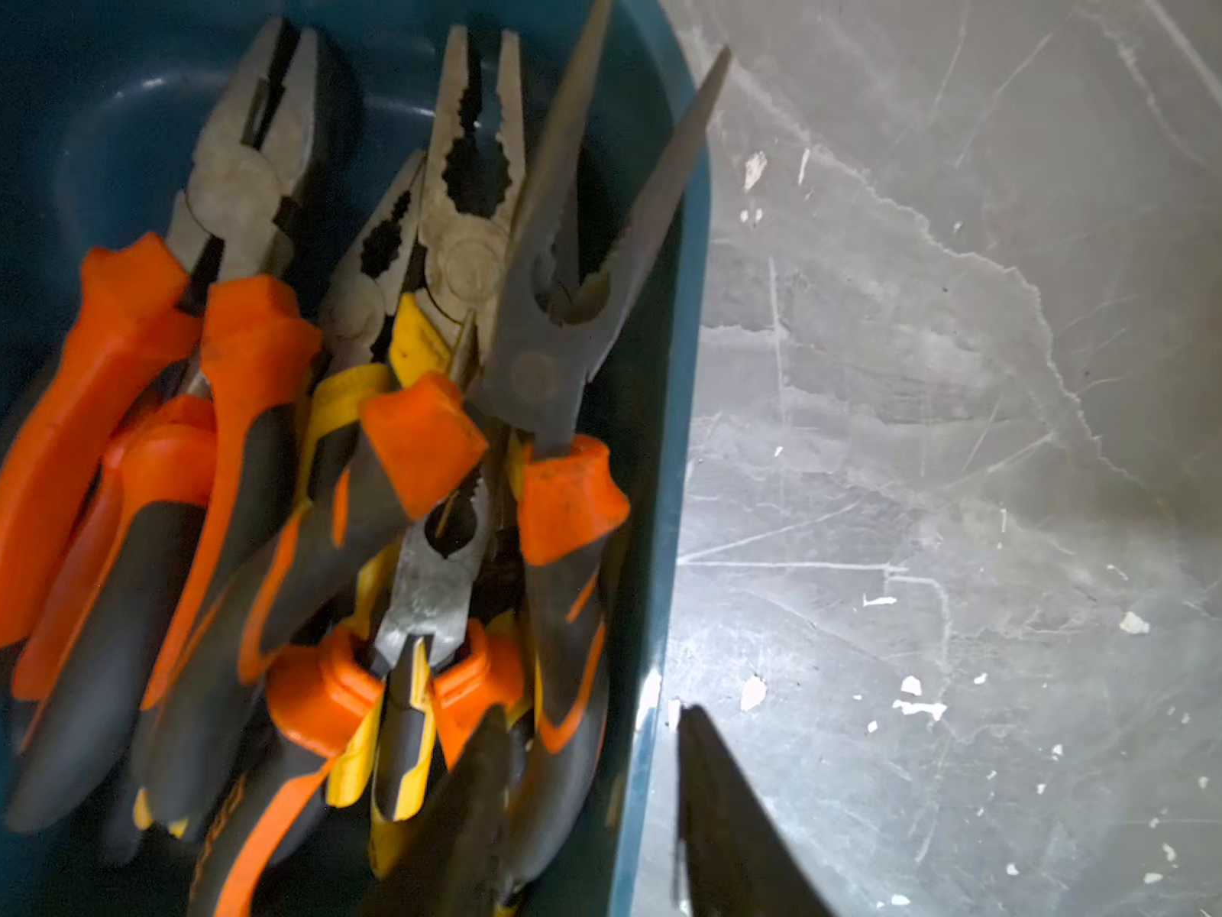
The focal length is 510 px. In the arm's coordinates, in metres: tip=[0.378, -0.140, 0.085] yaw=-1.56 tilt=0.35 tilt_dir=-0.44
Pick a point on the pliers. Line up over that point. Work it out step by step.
Pliers: at (208, 488)
Where the gripper would land: (583, 710)
Offset right in the picture ≈ -0.081 m
Offset up in the picture ≈ 0.038 m
Picture right, in the arm's axes = (cos(yaw), sin(yaw)) = (cos(-1.56), sin(-1.56)) = (0.011, -1.000)
Picture up, in the arm's axes = (-sin(yaw), cos(yaw)) = (1.000, 0.011)
Move = offset right × picture right + offset up × picture up = -0.081 × (0.011, -1.000) + 0.038 × (1.000, 0.011) = (0.037, 0.081) m
Target = tip + move = (0.378, -0.140) + (0.037, 0.081) = (0.415, -0.059) m
Distance to move = √(0.037² + 0.081²) = 0.089 m
Already lined up (within 0.02 m)? 0.089 ≥ 0.02, so no
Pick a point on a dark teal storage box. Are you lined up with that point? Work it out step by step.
Dark teal storage box: at (30, 112)
Where the gripper would land: (583, 710)
Offset right in the picture ≈ -0.120 m
Offset up in the picture ≈ 0.117 m
Picture right, in the arm's axes = (cos(yaw), sin(yaw)) = (cos(-1.56), sin(-1.56)) = (0.011, -1.000)
Picture up, in the arm's axes = (-sin(yaw), cos(yaw)) = (1.000, 0.011)
Move = offset right × picture right + offset up × picture up = -0.120 × (0.011, -1.000) + 0.117 × (1.000, 0.011) = (0.116, 0.121) m
Target = tip + move = (0.378, -0.140) + (0.116, 0.121) = (0.494, -0.019) m
Distance to move = √(0.116² + 0.121²) = 0.168 m
Lined up (within 0.02 m)? 0.168 ≥ 0.02, so no
